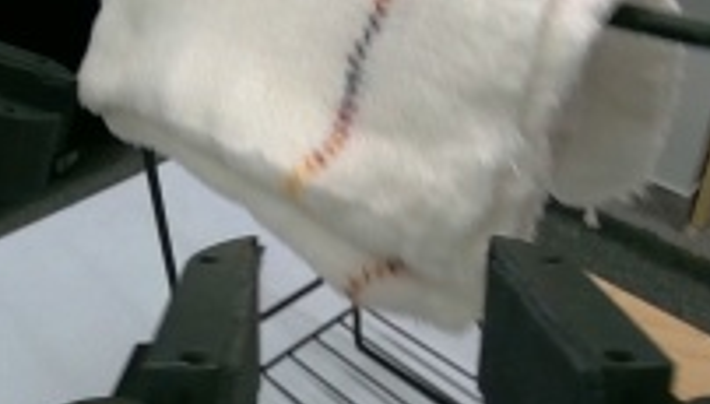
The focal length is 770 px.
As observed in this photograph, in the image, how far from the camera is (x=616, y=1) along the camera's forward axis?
0.12 m

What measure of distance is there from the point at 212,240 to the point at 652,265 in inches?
44.30

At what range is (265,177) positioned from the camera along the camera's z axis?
0.505 ft

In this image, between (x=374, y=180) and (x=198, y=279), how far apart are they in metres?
0.06

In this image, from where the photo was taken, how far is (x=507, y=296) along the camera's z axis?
9.4 centimetres

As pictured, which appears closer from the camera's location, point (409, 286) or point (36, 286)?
point (409, 286)

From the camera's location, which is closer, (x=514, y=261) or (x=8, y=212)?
(x=514, y=261)

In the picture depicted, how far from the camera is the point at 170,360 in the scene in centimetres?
7.3

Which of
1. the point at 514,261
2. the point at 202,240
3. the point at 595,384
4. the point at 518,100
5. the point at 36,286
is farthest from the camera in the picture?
the point at 202,240

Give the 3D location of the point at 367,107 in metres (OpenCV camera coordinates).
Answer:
(0.002, -0.017, 0.143)

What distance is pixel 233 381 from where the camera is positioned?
0.243 ft

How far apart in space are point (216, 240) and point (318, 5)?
0.38 metres

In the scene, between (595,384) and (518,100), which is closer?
(595,384)

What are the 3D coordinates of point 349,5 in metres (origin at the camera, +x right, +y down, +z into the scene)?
(-0.001, -0.036, 0.144)

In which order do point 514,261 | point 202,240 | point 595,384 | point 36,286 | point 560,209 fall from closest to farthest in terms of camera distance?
1. point 595,384
2. point 514,261
3. point 36,286
4. point 202,240
5. point 560,209

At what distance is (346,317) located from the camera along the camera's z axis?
0.45 meters

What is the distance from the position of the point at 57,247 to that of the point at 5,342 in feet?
0.30

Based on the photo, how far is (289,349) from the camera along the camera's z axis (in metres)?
0.43

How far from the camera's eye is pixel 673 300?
1.36 m

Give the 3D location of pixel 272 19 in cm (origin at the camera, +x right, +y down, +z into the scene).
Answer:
(-1.7, -3.7, 15.5)

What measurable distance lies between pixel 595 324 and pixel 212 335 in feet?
0.13

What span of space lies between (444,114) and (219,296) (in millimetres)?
60

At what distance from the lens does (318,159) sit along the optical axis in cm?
14.7
